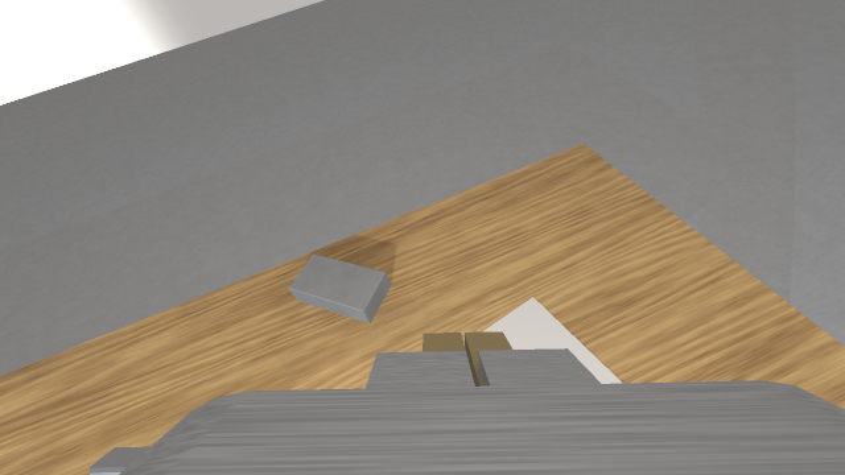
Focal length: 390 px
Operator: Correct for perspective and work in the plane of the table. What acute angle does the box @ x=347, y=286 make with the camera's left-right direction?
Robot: roughly 23 degrees
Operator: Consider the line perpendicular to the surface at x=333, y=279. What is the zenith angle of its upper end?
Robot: roughly 0 degrees
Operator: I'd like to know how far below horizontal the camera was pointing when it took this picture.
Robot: roughly 47 degrees
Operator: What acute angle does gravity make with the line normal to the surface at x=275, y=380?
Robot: roughly 0 degrees
